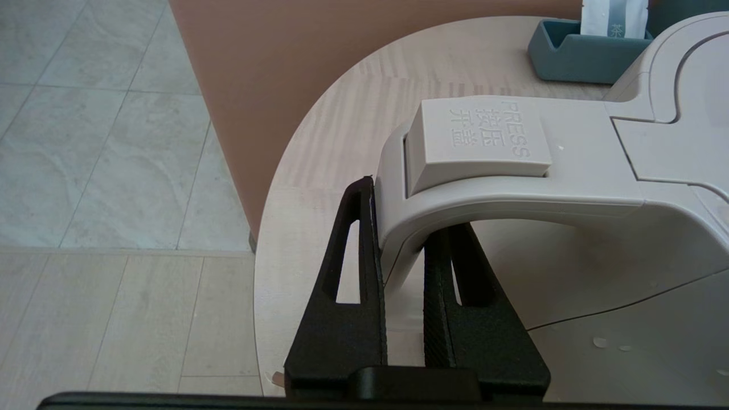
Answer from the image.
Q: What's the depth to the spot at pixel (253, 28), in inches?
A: around 18.4 inches
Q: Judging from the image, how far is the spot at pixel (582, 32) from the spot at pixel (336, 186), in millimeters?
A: around 304 millimeters
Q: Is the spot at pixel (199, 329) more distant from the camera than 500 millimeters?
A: yes
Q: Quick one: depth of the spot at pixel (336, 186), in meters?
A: around 0.289 meters
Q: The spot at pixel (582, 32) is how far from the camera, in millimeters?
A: around 372 millimeters
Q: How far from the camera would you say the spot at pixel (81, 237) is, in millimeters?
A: around 1034 millimeters
